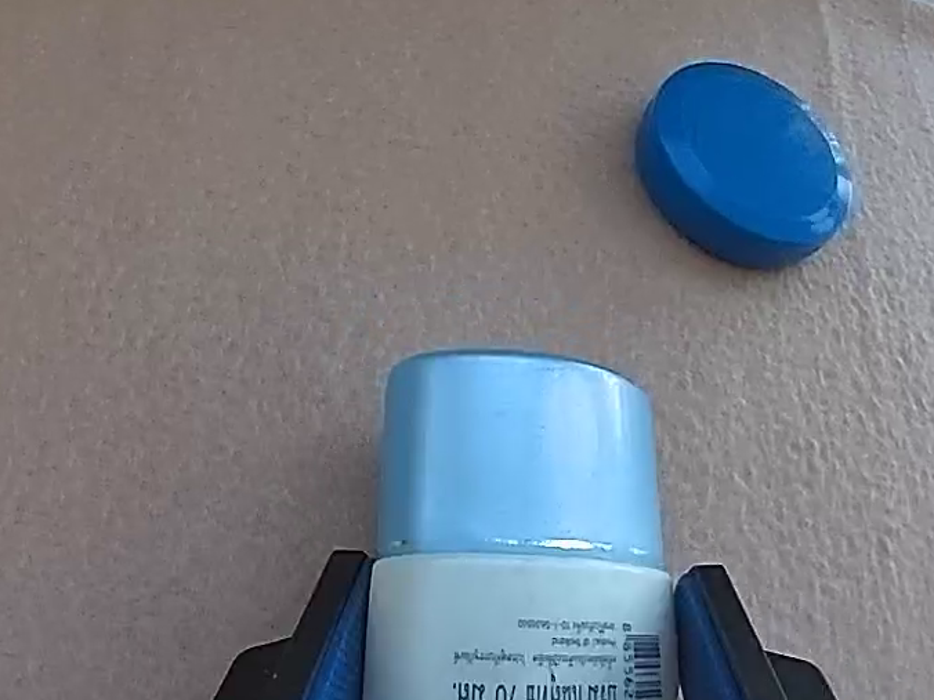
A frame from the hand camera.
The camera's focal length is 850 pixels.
the blue lid seen at (504, 452) est. width:
1.5 inches
depth of the blue lid seen at (504, 452):
4.4 inches
the white bottle seen at (520, 664) depth from viewpoint:
3.9 inches
